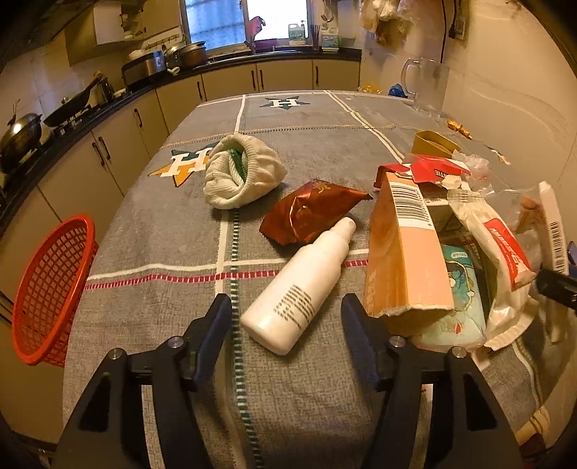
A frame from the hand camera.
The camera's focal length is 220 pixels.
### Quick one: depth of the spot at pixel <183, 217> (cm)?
approximately 18.4 cm

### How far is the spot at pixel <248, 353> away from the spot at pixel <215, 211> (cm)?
approximately 12.3 cm

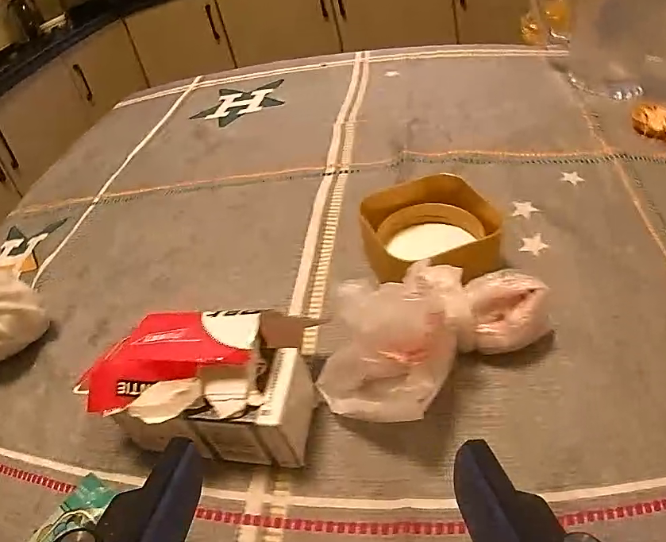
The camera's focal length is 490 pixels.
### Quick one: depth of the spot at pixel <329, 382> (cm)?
approximately 19.3 cm

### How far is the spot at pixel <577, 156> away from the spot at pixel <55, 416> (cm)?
approximately 37.0 cm

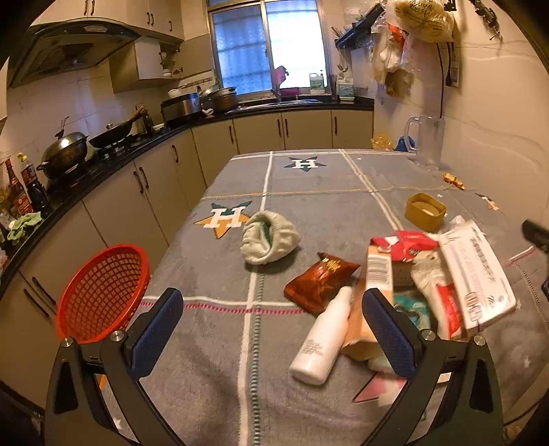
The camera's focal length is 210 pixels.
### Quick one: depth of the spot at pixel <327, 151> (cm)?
approximately 58.2 cm

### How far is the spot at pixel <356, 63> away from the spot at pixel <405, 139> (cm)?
approximately 143.2 cm

